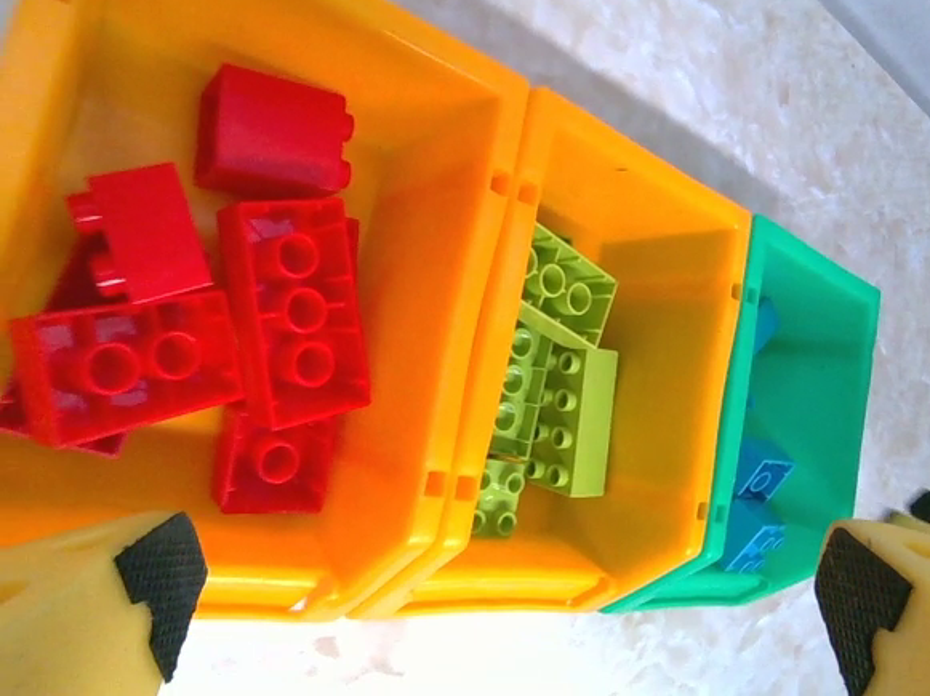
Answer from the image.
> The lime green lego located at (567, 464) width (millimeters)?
30
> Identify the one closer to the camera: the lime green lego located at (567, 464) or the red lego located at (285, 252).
red lego
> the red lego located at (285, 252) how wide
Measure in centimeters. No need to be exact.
3
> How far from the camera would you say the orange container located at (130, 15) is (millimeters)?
173
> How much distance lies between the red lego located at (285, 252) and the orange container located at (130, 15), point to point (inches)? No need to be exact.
3
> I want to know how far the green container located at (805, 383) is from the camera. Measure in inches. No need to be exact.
13
